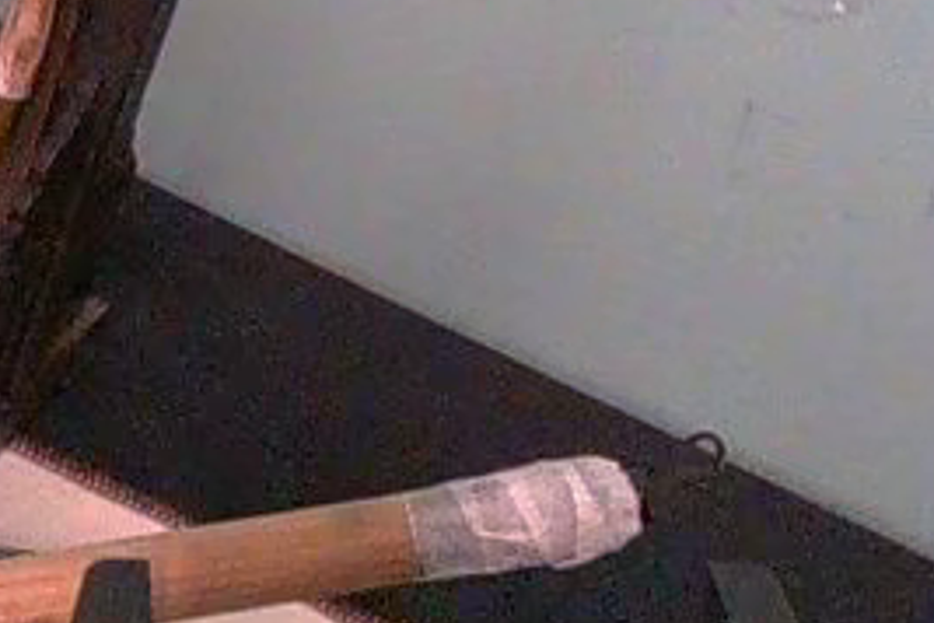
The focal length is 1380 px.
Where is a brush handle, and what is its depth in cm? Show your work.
Location: (557, 516)
Endpoints: (245, 518), (258, 605)
Apparent size = √((258 - 245)² + (605 - 518)²) = 88 px
Actual size ≈ 1.3 cm
Distance from the camera = focal length · actual size / apparent size = 1380 · 1.3 / 88 = 20.4 cm
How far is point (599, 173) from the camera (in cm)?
45.4
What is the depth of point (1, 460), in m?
0.343
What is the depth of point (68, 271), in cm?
32.8
